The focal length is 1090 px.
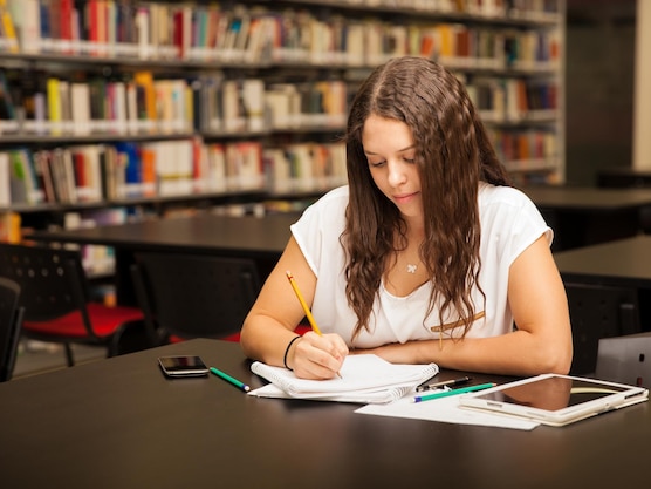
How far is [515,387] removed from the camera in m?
1.55

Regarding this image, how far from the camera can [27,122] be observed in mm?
5298

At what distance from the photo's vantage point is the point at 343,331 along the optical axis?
205 centimetres

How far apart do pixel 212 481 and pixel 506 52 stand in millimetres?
7895

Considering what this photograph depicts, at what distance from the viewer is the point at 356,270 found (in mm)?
2013

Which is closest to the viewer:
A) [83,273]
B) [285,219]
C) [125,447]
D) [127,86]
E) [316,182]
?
[125,447]

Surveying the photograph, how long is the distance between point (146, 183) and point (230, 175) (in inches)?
26.5

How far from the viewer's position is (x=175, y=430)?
1.43 m

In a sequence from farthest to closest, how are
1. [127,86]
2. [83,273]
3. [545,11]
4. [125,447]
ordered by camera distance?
[545,11] → [127,86] → [83,273] → [125,447]

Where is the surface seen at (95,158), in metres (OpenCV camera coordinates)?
(-1.18, -0.44, 5.59)

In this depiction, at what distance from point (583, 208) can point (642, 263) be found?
1.80m

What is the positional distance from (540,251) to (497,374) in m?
0.26

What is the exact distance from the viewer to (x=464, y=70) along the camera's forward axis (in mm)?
8418

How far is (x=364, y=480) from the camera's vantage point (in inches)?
47.5

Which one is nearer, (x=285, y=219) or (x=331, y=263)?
(x=331, y=263)

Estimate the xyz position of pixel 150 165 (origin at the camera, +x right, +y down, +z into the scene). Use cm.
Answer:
(-95, -42, 591)

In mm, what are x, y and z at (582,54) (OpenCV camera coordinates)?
(2184, -1612, 9274)

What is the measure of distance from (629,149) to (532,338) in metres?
8.31

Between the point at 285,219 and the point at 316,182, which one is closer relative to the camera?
the point at 285,219

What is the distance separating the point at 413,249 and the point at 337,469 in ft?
2.72

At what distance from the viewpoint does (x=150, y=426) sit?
145 cm

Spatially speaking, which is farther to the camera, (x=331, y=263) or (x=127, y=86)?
(x=127, y=86)

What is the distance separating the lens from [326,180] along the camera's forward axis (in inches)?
280
